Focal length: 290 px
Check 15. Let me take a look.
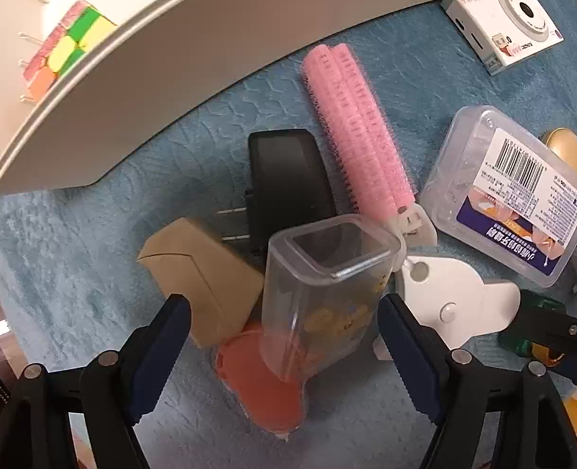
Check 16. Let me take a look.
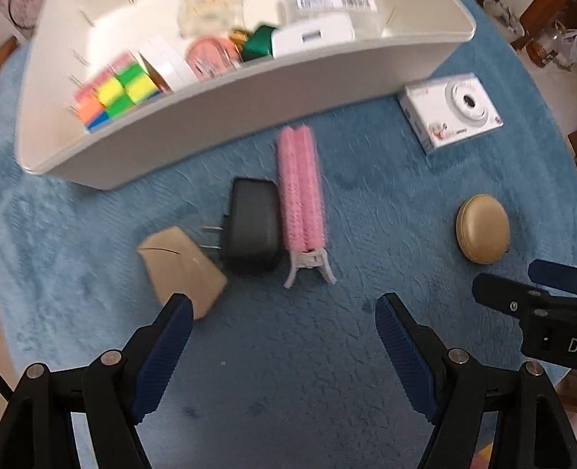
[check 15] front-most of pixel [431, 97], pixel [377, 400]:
pixel [431, 97]
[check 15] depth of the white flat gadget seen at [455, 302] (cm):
12
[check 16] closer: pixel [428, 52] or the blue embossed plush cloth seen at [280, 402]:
pixel [428, 52]
